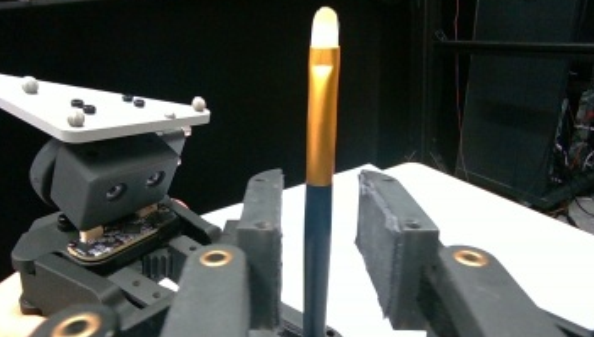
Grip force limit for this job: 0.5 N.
Depth-wise, point [16, 207] or point [344, 104]: which comes first?
Answer:
Point [16, 207]
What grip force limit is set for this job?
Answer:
The grip force limit is 0.5 N.
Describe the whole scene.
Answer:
Two dark gripper fingers sit on either side of an upright brush with a pale tip, a gold-coloured middle and a dark blue handle. On the left is a black device with a white plate on top that carries small grey balls, and a white surface lies behind the gripper. The background is mostly black, with a dark frame and some wires on the right.
Which one is closer to the lens, point [469, 226] or point [55, 85], in this image?
Answer:
Point [55, 85]
The thin brush located at [320, 136] nearer to the lens than point [17, 168]? Yes or no?
Answer:
Yes
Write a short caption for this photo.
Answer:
A slim brush stands upright between the open jaws of a robot gripper.
How far apart, point to point, are the thin brush located at [320, 136] and point [432, 239] in mm? No need to be exact.
Answer:
33 mm
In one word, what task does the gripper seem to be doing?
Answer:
Grasping
